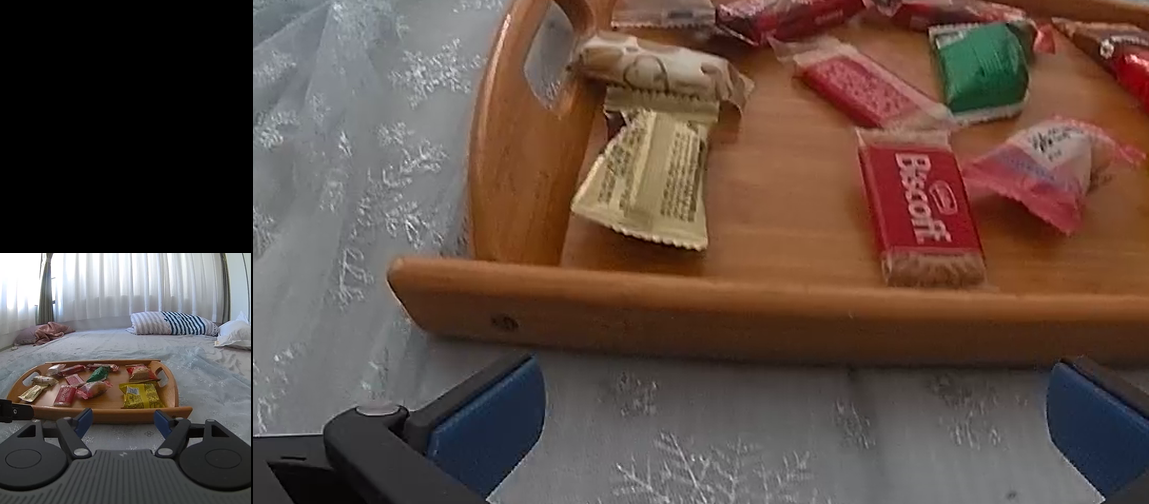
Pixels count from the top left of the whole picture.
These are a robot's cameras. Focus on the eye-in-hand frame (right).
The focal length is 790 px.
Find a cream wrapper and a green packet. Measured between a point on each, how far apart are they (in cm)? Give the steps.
Cream wrapper: pixel (647, 181), depth ≈ 24.4 cm
Green packet: pixel (978, 66), depth ≈ 33.0 cm
Difference across the image ≈ 13.3 cm
Depth difference = 33.0 - 24.4 = 8.6 cm
Distance = √(difference across the image² + depth difference²) = √(13.3² + 8.6²) = 15.8 cm
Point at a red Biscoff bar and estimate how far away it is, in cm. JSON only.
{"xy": [920, 213], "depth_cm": 25.2}
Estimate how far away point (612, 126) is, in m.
0.271
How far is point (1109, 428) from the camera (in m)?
0.112
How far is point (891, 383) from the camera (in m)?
0.215
